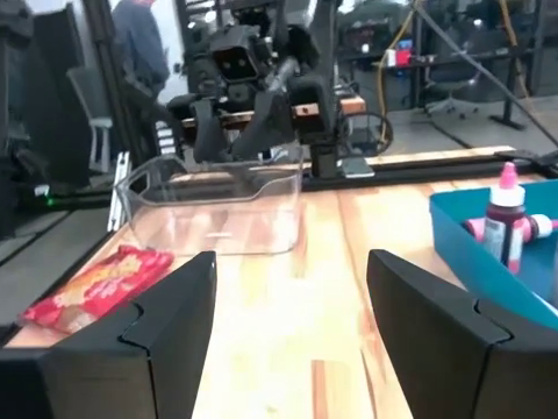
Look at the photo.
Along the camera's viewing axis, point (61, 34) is 3518 mm out.
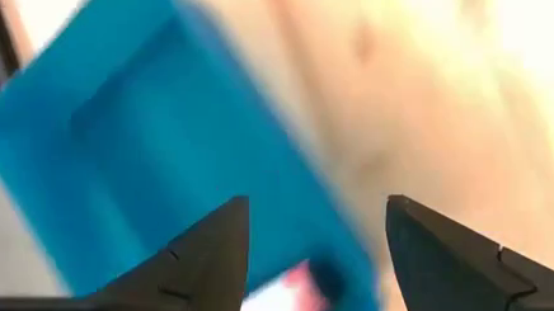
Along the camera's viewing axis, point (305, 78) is 274 mm out.
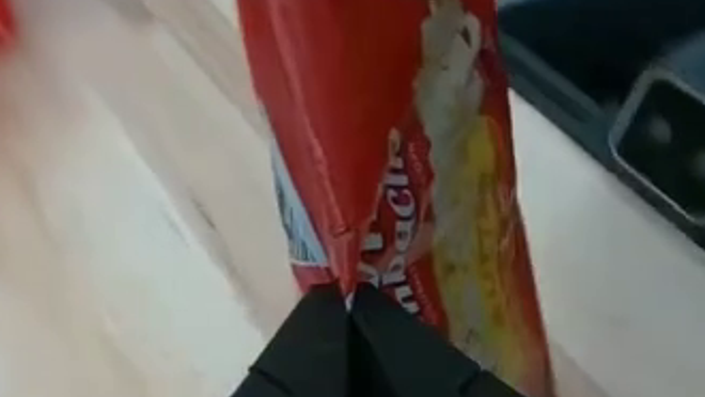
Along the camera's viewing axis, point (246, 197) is 265 mm out.
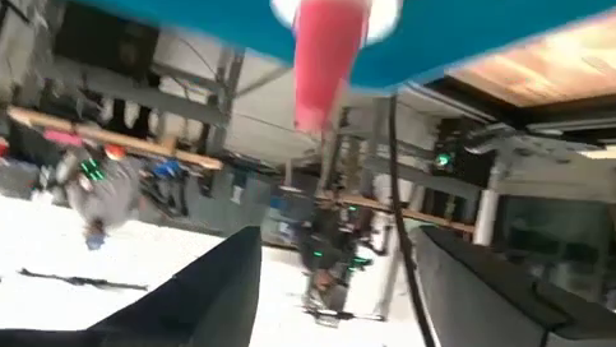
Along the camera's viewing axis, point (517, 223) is 4944 mm out.
